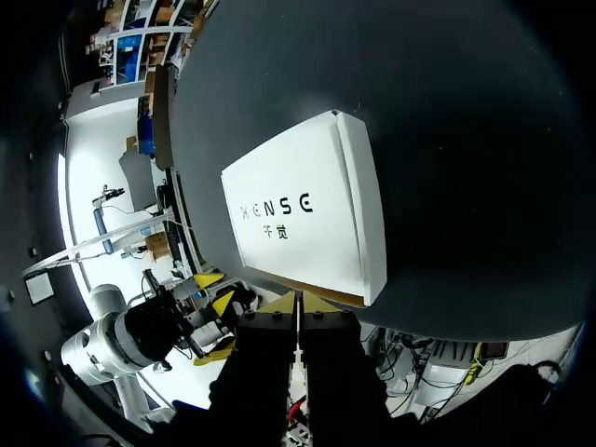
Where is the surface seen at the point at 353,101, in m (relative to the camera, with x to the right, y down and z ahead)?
(0.044, -0.101, 0.135)

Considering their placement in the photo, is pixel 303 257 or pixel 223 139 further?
pixel 223 139

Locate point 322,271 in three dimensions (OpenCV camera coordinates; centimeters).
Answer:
(1.8, 3.8, 15.3)

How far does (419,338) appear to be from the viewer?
754 mm

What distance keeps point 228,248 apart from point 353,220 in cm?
35.3

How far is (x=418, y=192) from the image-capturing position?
12.1 cm

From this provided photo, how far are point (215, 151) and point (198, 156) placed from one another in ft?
0.404

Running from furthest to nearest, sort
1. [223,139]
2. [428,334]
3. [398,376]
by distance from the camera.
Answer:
[398,376], [223,139], [428,334]

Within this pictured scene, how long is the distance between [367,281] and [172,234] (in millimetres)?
1409

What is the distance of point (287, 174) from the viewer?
0.151 metres

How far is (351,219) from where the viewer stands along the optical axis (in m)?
0.124

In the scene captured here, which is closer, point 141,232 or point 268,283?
point 268,283

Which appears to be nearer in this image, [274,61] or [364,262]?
[364,262]

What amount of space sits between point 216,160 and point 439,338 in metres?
0.433

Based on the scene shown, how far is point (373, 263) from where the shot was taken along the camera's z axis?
0.130 meters

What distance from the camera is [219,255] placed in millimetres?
481

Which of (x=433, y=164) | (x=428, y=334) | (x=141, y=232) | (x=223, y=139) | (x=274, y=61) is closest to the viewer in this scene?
(x=433, y=164)

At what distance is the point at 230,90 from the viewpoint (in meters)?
0.257

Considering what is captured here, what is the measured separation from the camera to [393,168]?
13.1 cm

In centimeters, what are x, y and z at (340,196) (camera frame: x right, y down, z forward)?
(2.6, -1.8, 12.5)

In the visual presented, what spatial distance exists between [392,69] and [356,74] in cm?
3.3

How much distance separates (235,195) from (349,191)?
152mm

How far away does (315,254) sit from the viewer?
0.154 m
